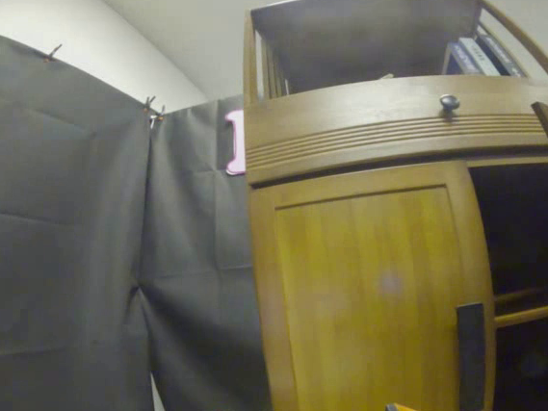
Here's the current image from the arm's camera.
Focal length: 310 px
Give the depth of point (226,181) relative to the camera. Report lengths in millimeters. Leave out the unit. Answer: 1027
Give the depth of point (232,345) relative to the camera. Report lengths in millimeters. Leave out the unit. Answer: 888
Give the depth of point (480,298) relative to the camera. Report lengths in millimeters. Leave out the unit. Answer: 258
Give the depth of point (261,244) relative to the camera. Report lengths in millimeters. Leave out the unit. Answer: 357
Give the depth of point (381,304) relative to the camera. Report lengths in millimeters. Leave out the unit. Answer: 291
Give the depth of point (489,310) relative to the camera. Report lengths in millimeters. Leave out the unit. Answer: 249
From this vantage point, how far off is point (482,263), in millimeters? Leave out the unit. Answer: 270
